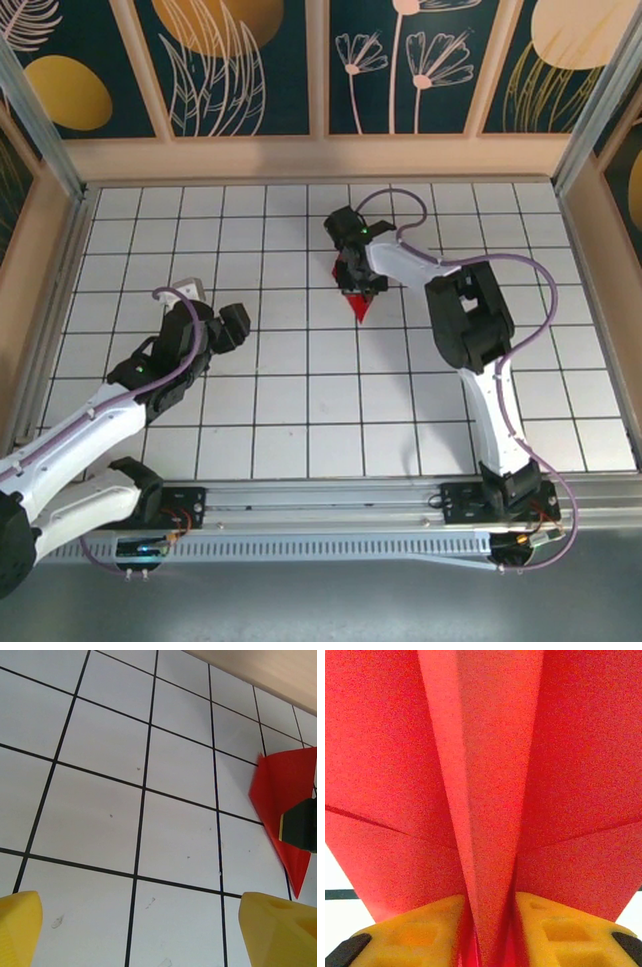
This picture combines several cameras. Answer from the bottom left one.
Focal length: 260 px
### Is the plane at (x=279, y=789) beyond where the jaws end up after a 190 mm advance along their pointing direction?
yes

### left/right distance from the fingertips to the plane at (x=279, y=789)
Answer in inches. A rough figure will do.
right by 8 in

